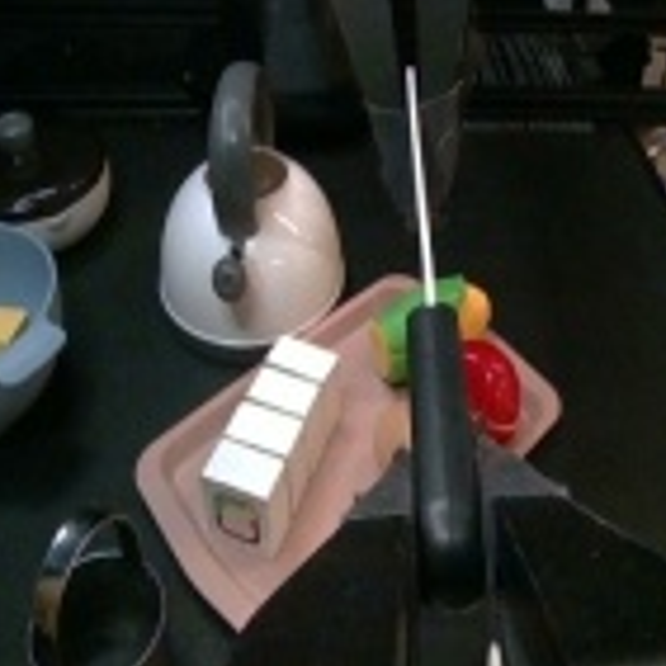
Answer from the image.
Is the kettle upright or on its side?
Upright
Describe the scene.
A pink tray on a dark surface holds a white block divided into segments, along with red, green and orange items that look like toy food. A white kettle with a grey handle stands behind the tray, and a blue bowl and a lidded pot are on the left. The gripper is holding a knife with a black handle above the tray.
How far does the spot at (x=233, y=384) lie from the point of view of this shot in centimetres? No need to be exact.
45 centimeters
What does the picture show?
A gripper holds a black-handled knife over a pink tray with a segmented white block and colourful items, near a white kettle and a blue bowl.
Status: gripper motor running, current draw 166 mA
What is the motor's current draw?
166 mA
